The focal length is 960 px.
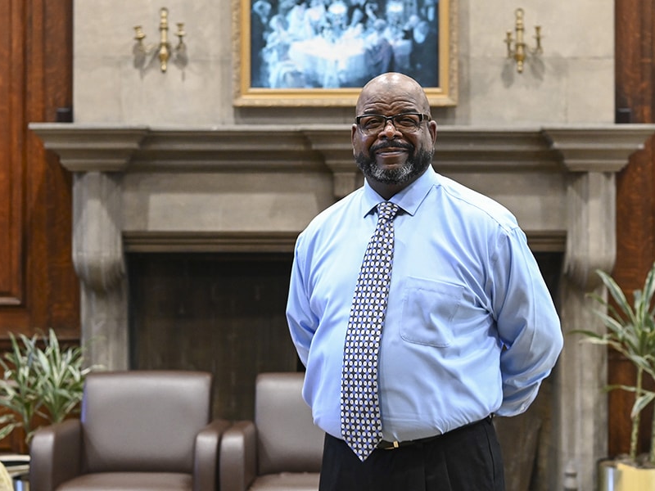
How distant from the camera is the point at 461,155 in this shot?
4537 mm

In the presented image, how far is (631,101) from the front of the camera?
15.7 feet

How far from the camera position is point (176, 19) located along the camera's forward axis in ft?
15.1

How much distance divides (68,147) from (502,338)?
2.96 metres

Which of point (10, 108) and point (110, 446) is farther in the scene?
point (10, 108)

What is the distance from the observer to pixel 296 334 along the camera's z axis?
2312mm

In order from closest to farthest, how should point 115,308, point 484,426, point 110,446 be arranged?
1. point 484,426
2. point 110,446
3. point 115,308

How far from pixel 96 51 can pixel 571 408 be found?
2859mm

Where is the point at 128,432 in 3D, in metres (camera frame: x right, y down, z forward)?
(-0.82, 0.77, 3.98)

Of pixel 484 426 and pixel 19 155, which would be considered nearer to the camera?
pixel 484 426

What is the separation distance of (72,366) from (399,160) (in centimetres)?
291

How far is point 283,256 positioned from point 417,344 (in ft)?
10.0

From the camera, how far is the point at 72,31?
189 inches

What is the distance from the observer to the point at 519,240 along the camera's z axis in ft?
6.46

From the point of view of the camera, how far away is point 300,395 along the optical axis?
13.0ft

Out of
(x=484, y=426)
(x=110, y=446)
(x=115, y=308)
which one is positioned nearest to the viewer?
(x=484, y=426)

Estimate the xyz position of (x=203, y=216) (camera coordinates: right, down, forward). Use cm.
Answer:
(-59, -14, 461)

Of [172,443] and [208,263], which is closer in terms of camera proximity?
[172,443]

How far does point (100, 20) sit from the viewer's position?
181 inches

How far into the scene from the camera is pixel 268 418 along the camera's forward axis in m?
3.97

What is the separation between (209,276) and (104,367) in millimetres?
721

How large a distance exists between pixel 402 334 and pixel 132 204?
2.95 m

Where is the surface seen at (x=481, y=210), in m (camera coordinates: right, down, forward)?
(0.31, -0.07, 1.97)
